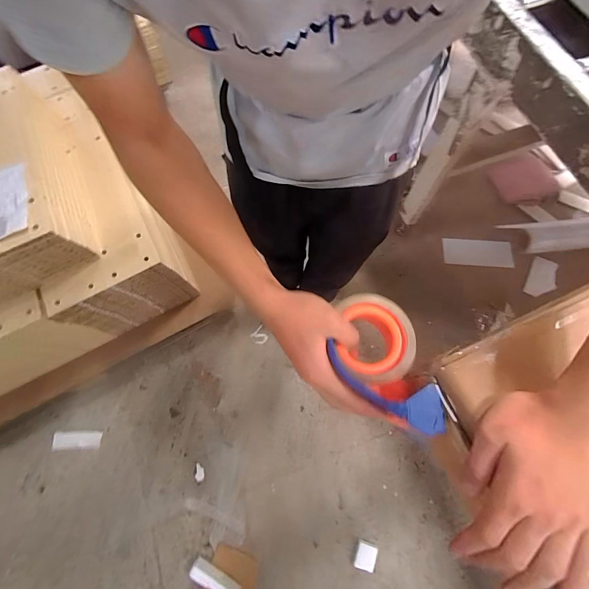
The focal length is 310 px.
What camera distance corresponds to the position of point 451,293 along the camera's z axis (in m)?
1.368

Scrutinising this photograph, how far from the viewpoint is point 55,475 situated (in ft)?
3.763

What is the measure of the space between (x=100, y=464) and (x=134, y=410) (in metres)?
0.209

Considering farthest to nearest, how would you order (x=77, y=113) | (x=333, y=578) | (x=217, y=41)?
(x=77, y=113), (x=333, y=578), (x=217, y=41)

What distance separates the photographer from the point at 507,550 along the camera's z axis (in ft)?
0.815

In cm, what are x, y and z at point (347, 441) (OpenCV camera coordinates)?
(19.4, 54.0, 113.5)

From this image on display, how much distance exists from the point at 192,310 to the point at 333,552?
94.9 cm

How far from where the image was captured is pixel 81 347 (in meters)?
1.149

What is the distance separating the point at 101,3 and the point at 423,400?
1.302 feet

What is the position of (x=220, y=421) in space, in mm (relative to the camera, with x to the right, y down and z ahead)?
(-280, 484, 1176)

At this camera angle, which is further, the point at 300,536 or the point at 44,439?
the point at 44,439

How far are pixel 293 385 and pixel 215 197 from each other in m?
1.015

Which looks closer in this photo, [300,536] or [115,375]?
[300,536]

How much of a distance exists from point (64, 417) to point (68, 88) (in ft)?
4.038

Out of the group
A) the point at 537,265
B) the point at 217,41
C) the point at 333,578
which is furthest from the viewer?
the point at 537,265

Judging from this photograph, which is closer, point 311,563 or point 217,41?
point 217,41

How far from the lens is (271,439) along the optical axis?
1.149m

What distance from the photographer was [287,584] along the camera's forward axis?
100.9cm

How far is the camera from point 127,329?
111.8 centimetres

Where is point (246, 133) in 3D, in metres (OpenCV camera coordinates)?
(-0.069, -0.234, 0.448)

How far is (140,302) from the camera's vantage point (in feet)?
3.321

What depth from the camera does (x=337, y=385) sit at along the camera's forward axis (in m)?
0.301

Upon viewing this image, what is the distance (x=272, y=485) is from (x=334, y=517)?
23.6 centimetres
